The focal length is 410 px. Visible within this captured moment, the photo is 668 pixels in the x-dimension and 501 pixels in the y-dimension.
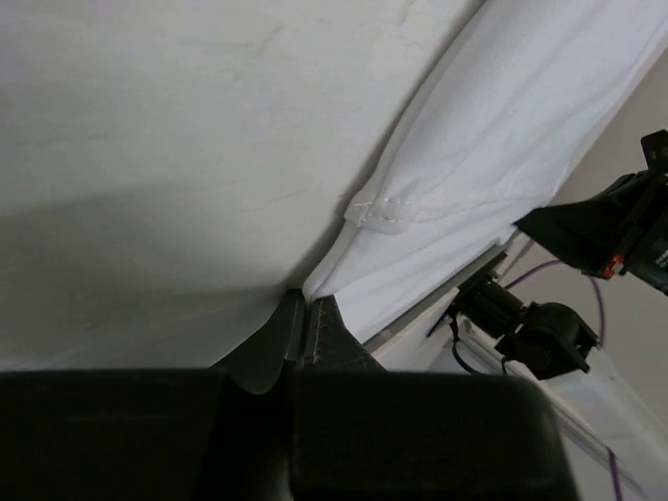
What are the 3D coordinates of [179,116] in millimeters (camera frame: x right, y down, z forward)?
(-25, -23, 69)

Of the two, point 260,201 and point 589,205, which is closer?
point 260,201

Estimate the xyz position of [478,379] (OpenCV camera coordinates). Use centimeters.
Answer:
(1.3, 1.0, 3.4)

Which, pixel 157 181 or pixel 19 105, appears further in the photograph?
pixel 157 181

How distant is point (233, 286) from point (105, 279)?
0.131ft

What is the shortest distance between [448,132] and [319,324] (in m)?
0.077

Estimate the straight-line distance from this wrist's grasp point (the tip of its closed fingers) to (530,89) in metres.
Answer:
0.128

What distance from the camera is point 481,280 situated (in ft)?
1.770

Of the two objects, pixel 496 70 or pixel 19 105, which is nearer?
pixel 19 105

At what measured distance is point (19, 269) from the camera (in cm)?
6.5

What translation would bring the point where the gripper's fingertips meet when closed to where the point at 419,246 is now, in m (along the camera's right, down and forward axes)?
(0.051, -0.021, 0.053)

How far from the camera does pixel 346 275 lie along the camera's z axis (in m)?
0.155

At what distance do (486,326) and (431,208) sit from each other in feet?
1.354

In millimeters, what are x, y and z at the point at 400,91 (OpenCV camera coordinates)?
(21, -47, 117)

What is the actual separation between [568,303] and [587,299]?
32mm

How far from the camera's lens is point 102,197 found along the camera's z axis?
68 mm

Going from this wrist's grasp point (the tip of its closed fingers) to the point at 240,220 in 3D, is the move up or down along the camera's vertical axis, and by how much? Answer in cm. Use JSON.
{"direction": "up", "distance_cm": 2.5}

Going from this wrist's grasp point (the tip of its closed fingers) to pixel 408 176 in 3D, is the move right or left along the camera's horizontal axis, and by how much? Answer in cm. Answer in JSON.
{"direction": "right", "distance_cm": 3.3}

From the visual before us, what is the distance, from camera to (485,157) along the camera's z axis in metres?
0.187

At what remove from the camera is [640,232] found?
349 mm

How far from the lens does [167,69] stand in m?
0.062

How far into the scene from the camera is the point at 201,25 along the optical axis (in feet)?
0.202

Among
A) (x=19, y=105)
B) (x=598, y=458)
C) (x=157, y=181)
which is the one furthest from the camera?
(x=598, y=458)

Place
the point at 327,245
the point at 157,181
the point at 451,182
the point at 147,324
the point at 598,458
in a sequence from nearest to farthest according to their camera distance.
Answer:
the point at 157,181, the point at 147,324, the point at 327,245, the point at 451,182, the point at 598,458

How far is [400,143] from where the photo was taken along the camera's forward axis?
0.129 m

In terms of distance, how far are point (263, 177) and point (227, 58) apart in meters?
0.031

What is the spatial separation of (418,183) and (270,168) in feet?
0.221
